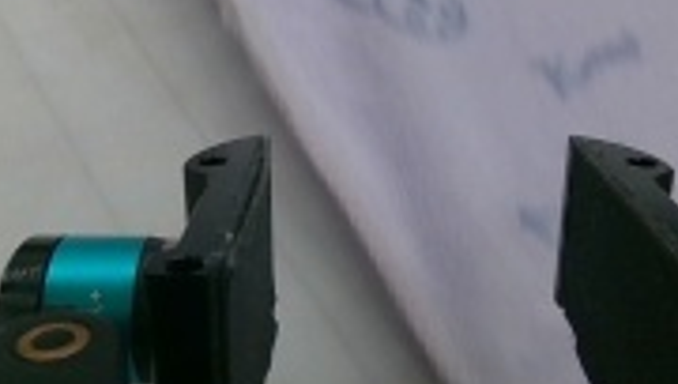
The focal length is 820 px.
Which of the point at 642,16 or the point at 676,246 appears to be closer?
the point at 676,246

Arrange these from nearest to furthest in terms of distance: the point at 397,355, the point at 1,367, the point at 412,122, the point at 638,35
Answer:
the point at 1,367 → the point at 397,355 → the point at 412,122 → the point at 638,35

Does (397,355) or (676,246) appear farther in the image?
(397,355)

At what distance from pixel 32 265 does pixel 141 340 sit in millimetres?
13

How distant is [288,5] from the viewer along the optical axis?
0.533ft

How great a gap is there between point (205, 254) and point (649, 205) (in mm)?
45

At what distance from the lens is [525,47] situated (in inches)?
6.78

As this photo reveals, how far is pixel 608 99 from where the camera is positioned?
0.168 m

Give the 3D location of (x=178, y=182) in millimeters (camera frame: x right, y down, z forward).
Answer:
(-26, -2, 135)

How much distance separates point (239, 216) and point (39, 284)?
0.019 m

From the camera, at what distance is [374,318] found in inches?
5.03

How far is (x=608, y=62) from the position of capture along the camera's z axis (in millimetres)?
175

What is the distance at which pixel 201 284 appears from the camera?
0.229 ft

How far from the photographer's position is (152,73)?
0.482 ft

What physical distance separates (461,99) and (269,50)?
38 millimetres

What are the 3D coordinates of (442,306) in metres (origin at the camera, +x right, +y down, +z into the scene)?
(0.016, 0.018, 0.131)

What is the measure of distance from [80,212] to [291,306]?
0.036 m

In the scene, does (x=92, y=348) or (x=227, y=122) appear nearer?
(x=92, y=348)

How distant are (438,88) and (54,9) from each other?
0.244 ft

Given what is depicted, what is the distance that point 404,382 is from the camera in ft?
0.404

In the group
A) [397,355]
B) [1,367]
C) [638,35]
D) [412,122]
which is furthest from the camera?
[638,35]

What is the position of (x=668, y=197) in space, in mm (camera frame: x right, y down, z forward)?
(34, 1, 85)

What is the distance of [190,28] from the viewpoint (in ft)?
0.508
